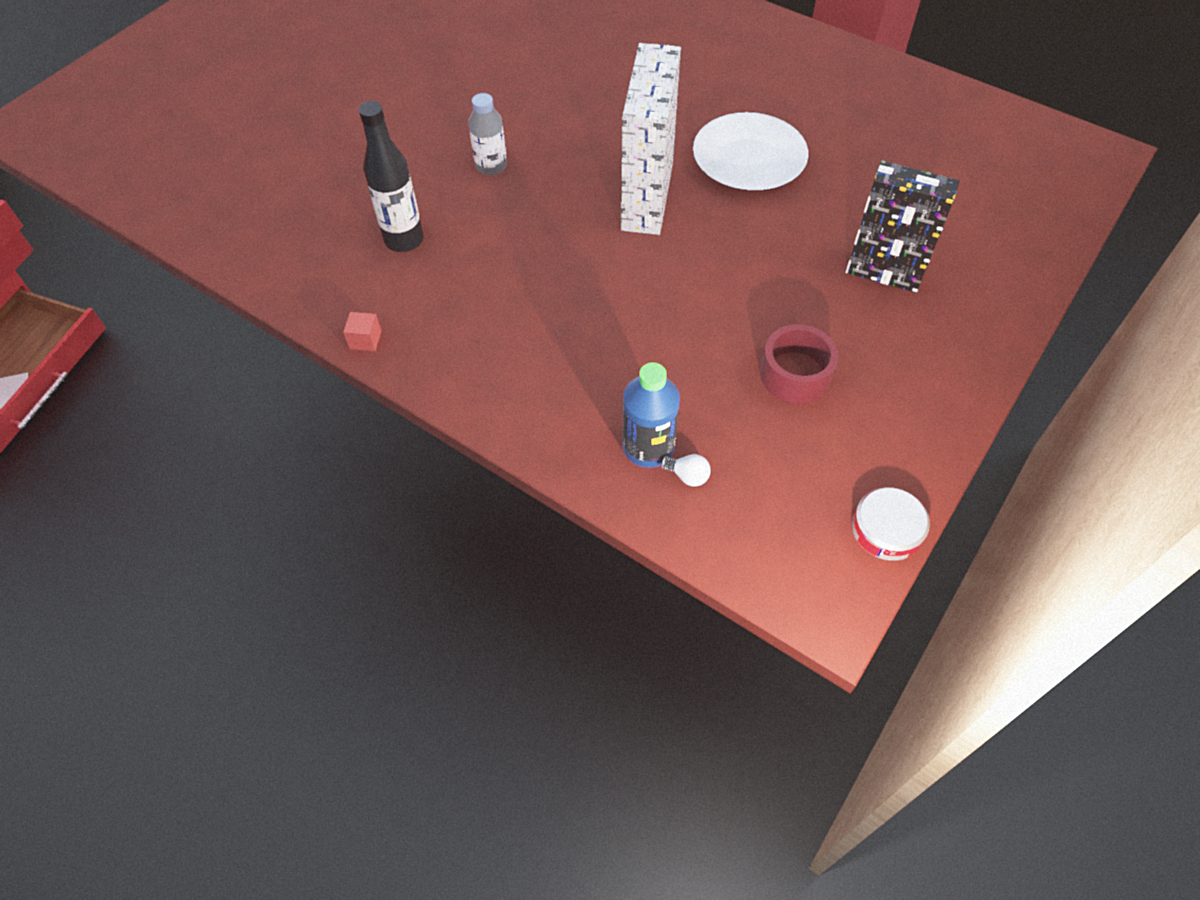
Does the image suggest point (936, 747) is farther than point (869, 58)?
No

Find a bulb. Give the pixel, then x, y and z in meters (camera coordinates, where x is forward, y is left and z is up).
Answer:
(689, 468), at (1.148, -0.109, -0.023)

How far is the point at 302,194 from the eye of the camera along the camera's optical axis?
1464 mm

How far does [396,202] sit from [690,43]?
0.672 metres

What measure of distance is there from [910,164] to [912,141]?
0.182 feet

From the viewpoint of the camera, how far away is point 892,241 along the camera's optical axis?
1.285m

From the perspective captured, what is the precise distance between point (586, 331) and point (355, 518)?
97.7cm

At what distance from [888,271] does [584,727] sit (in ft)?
3.382

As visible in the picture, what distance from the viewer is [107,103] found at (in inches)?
62.45

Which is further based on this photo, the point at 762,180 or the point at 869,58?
the point at 869,58

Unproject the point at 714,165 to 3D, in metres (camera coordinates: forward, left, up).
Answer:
(1.478, -0.180, 0.448)

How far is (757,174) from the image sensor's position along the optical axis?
1.471 m

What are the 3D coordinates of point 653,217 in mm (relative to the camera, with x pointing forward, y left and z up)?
(1381, -79, 342)

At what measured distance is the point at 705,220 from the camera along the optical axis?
56.07 inches

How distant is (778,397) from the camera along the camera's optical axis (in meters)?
1.245

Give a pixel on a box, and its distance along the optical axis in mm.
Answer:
(649,137), 1261 mm

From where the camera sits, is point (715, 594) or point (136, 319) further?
point (136, 319)

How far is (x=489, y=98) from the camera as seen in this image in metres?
1.396

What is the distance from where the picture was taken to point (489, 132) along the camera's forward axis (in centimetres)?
141.4
